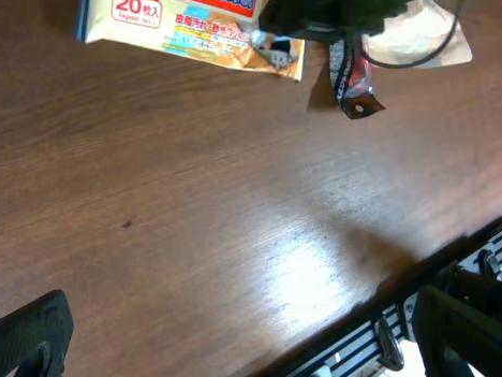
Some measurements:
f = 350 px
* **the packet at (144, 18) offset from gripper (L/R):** left: 83 mm
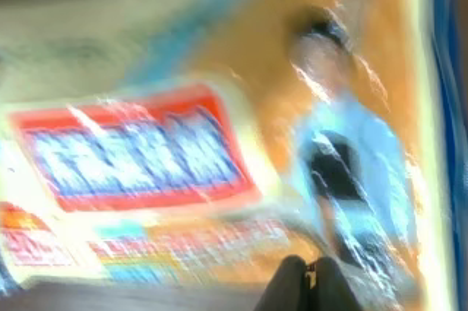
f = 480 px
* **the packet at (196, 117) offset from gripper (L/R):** left: 36 mm
